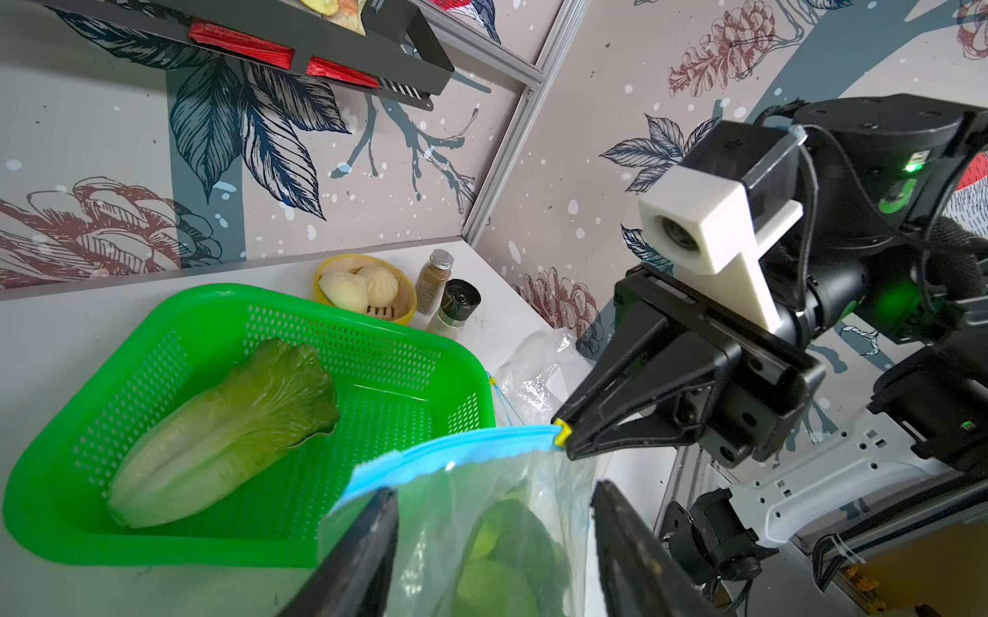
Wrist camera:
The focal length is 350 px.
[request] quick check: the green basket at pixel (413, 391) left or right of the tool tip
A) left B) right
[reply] A
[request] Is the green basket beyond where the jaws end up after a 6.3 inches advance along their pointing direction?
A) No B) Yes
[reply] B
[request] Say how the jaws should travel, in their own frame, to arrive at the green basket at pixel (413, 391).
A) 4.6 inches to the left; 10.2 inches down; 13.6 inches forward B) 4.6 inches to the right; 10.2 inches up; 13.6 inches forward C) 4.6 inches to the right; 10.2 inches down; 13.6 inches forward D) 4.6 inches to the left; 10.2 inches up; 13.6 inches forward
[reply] A
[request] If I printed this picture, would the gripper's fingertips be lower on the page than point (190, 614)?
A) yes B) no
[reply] B
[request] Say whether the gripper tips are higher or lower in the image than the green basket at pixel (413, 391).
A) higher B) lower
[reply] B
